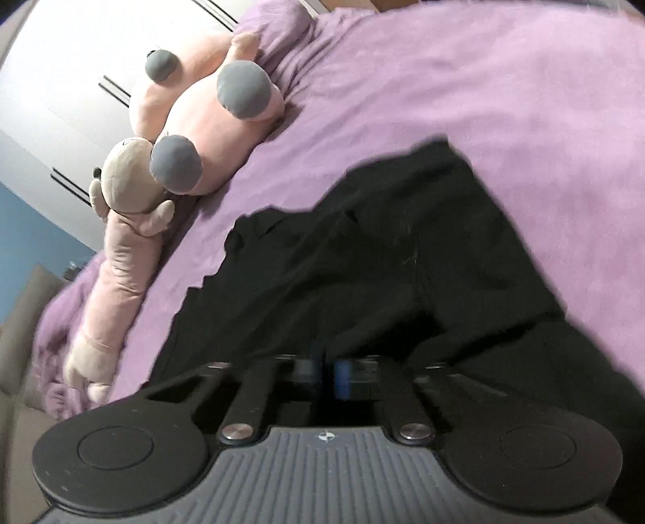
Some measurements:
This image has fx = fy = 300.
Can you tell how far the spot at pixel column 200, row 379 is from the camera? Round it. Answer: 8 centimeters.
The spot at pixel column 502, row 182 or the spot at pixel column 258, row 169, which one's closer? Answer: The spot at pixel column 502, row 182.
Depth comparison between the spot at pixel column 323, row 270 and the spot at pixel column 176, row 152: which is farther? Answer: The spot at pixel column 176, row 152.
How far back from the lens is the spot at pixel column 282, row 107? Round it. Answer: 47 centimeters.
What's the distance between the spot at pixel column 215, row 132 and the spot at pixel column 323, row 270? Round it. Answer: 42 centimeters.
